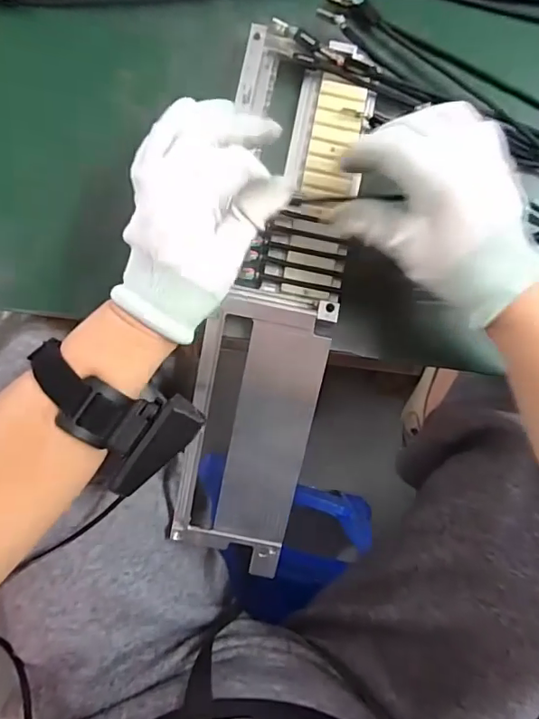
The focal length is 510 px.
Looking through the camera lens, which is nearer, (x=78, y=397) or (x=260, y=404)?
(x=78, y=397)

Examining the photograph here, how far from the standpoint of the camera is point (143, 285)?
300mm

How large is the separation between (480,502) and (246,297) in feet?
0.756

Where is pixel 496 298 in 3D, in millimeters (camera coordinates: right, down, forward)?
(123, -33, 279)

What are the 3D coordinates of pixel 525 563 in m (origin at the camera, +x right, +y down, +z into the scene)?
(0.177, 0.141, 0.353)

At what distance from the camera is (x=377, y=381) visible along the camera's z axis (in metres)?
1.136

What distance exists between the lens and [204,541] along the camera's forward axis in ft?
1.349

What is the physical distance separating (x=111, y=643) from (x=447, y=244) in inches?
14.41

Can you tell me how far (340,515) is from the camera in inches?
37.68

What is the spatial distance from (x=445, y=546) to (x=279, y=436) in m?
0.160

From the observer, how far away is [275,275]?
14.33 inches

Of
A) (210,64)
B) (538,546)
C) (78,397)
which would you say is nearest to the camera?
(78,397)

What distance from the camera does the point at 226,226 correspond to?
30.1 cm

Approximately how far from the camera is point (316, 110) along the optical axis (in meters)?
0.373

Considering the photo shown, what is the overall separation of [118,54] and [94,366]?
0.241 m

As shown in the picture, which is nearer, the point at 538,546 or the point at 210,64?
the point at 538,546

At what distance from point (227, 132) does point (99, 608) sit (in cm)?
34.1

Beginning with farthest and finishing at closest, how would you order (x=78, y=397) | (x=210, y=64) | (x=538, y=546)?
(x=210, y=64) → (x=538, y=546) → (x=78, y=397)

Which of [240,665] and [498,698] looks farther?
[240,665]

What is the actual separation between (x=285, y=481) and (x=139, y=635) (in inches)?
6.52

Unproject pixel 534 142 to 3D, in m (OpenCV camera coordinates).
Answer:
(0.190, -0.156, 0.369)

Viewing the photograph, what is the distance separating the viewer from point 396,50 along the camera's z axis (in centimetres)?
38.8

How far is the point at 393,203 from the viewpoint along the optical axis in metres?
0.298
